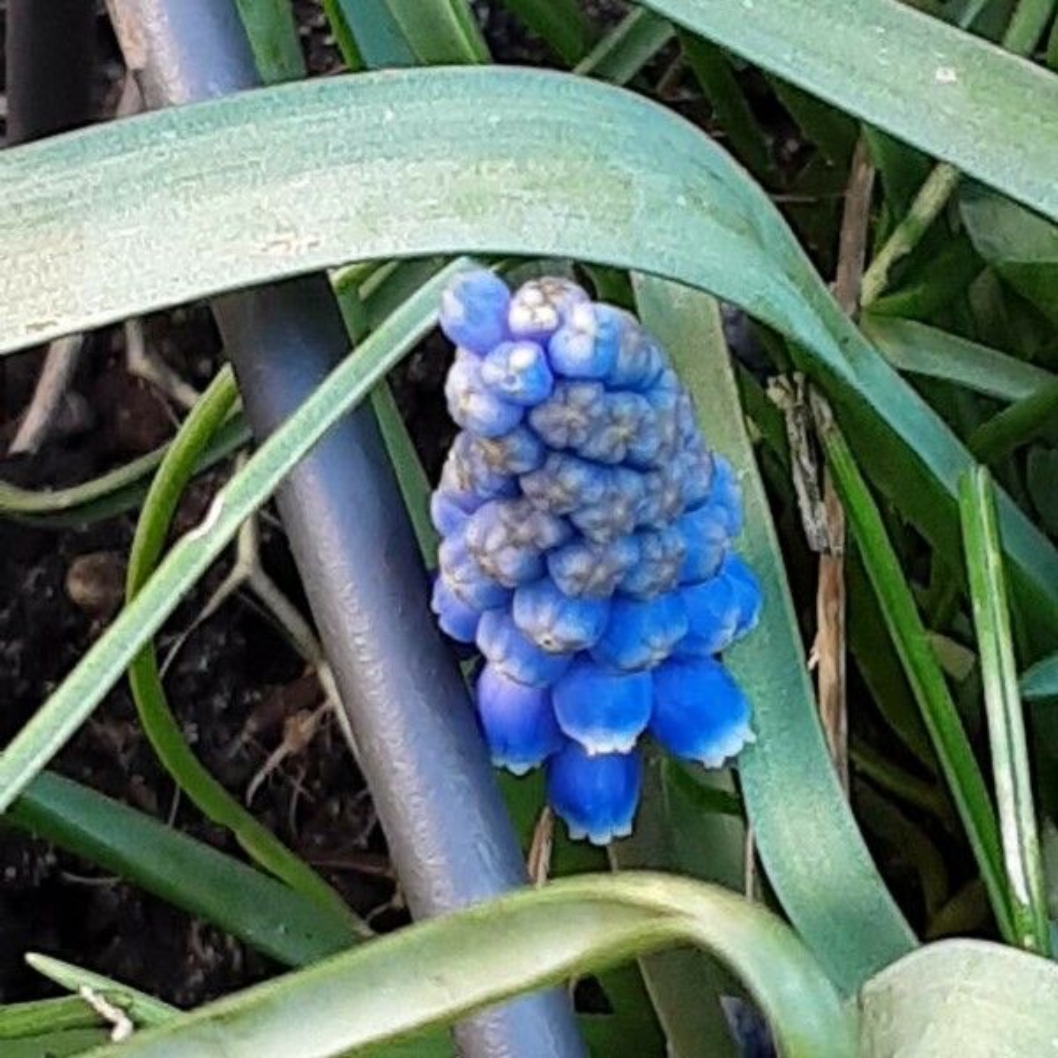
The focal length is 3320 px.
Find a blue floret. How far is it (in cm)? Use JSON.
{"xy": [584, 545], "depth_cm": 16.8}
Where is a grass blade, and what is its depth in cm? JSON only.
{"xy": [780, 697], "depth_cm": 18.7}
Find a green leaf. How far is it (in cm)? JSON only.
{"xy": [508, 968], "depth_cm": 16.0}
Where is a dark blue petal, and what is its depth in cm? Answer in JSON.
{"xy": [699, 711], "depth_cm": 17.8}
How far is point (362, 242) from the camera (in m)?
0.165
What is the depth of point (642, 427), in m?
0.163
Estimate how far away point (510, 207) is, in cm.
16.8
